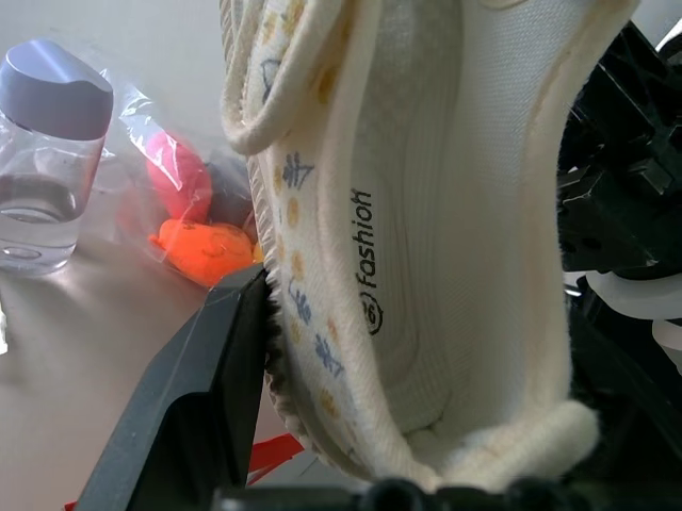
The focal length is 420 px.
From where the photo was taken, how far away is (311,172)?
0.064 metres

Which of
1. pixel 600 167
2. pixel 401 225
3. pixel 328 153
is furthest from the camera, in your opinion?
pixel 600 167

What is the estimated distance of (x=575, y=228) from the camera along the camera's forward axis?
0.120m

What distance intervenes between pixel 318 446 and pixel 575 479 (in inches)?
1.70

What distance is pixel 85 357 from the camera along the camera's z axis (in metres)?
0.244

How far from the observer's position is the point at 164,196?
320mm

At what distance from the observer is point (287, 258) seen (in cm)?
7.4

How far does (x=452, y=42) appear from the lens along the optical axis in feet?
0.261

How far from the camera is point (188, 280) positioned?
12.94 inches

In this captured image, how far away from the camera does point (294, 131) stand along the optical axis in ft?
0.215

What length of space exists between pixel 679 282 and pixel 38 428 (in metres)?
0.277

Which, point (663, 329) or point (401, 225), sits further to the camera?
point (663, 329)

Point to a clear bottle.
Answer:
[48,159]

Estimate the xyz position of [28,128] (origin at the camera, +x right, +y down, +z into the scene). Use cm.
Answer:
(-16.6, -6.9, 22.0)

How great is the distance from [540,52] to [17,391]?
0.879 ft

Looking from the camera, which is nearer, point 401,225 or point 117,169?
point 401,225

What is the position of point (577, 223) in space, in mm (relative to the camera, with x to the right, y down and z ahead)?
(67, -10, 119)

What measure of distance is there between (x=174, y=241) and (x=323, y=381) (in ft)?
0.895
